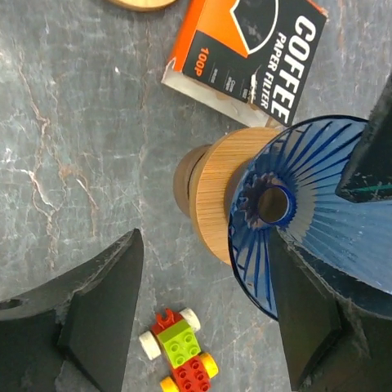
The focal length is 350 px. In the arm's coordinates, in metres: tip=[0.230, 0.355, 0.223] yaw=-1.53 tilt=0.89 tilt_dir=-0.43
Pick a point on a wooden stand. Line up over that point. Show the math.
Wooden stand: pixel (212, 200)
Spot straight below the gripper: (96, 190)
Error right in the picture ~ 0.043 m
Error up in the picture ~ 0.005 m (measured parallel to the ground, though from here the point appears below the landing spot)
Picture right, in the arm's axes = (cos(yaw), sin(yaw)) = (cos(-1.53), sin(-1.53)) = (0.041, -0.999)
Picture up, in the arm's axes = (-sin(yaw), cos(yaw)) = (0.999, 0.041)
Move = error right * picture right + error up * picture up = 0.043 * (0.041, -0.999) + 0.005 * (0.999, 0.041) = (0.007, -0.043) m
New position = tip + move = (0.230, 0.355) + (0.007, -0.043) = (0.237, 0.312) m
Distance to move = sqrt(0.007**2 + (-0.043)**2) = 0.044 m
Lined up already (within 0.02 m)? 0.044 >= 0.02, so no
